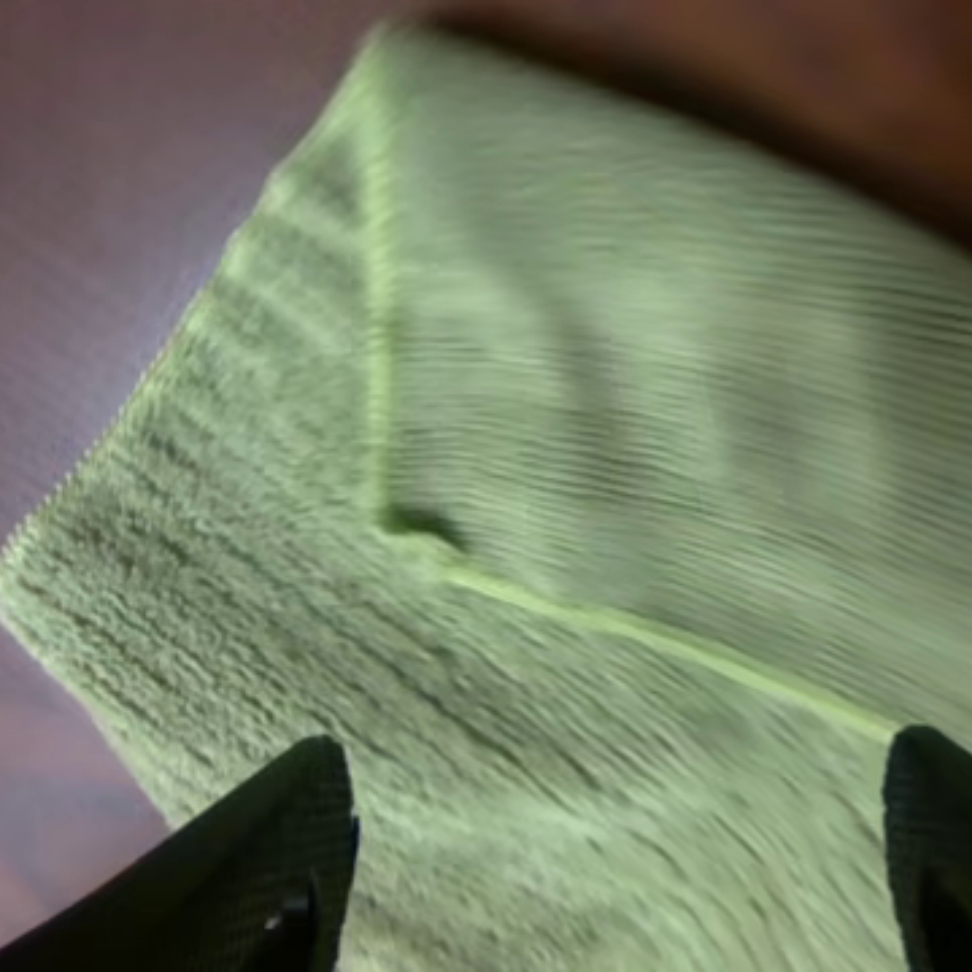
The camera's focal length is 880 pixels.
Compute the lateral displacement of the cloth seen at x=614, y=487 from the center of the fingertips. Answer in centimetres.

Right by 0.2 cm

